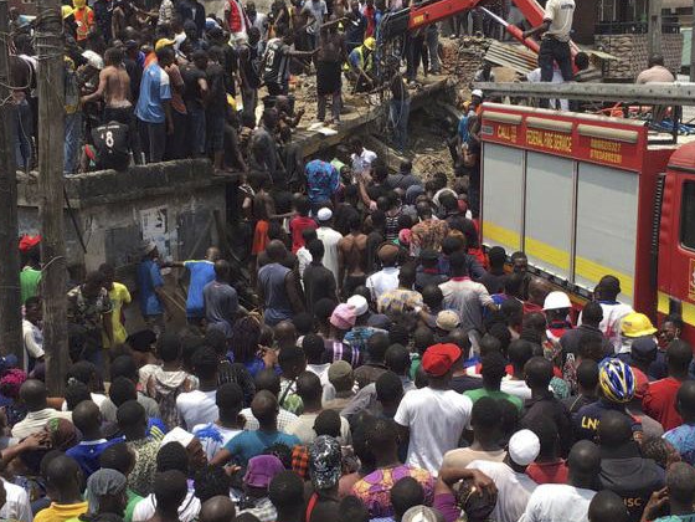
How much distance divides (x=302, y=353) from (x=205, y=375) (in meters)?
0.68

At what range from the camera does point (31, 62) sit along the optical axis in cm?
1048

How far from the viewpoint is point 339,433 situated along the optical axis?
570 cm

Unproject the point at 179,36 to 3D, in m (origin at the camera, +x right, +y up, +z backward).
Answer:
(-2.51, 3.35, -14.49)

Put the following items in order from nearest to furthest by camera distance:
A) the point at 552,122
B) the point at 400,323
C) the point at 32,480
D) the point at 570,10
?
1. the point at 32,480
2. the point at 400,323
3. the point at 552,122
4. the point at 570,10

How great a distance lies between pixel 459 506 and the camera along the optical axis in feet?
14.9

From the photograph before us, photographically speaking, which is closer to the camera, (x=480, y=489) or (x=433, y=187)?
(x=480, y=489)

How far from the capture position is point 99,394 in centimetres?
680

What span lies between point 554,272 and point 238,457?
5.20m

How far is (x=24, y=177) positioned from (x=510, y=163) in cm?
539

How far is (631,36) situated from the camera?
29.1m

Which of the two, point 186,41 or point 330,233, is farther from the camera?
point 186,41

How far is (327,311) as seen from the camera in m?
8.11

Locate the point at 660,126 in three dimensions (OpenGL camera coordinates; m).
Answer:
(2.99, 1.29, -9.16)

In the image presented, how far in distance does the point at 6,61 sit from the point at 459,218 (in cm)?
540

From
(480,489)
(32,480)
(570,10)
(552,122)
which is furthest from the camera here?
(570,10)

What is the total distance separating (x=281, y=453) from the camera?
5478 millimetres

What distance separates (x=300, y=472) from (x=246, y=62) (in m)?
10.2

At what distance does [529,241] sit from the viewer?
1050 cm

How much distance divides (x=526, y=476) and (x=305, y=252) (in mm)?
5677

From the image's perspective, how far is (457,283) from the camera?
8.35 meters

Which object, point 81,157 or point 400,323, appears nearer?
point 400,323

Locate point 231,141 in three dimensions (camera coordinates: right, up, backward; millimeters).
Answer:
(-1491, 1540, -12464)
